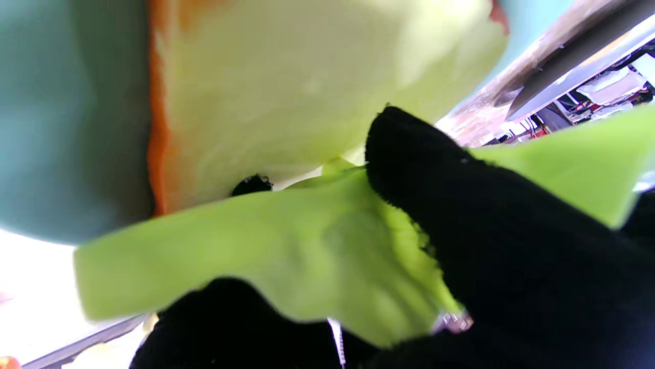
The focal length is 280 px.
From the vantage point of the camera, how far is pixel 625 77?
1900 mm

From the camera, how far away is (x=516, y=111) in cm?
29.5

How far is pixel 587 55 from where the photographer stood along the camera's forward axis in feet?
0.718

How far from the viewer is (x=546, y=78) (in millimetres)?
249

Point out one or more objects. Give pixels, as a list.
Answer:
- lettuce [287,256]
- bread [307,92]

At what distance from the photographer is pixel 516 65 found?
0.216 meters

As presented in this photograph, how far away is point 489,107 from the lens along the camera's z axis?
0.309 m

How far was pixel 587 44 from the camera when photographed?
21.7 cm

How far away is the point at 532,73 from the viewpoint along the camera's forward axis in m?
0.258

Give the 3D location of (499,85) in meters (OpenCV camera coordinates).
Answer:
(0.163, -0.086, 0.245)
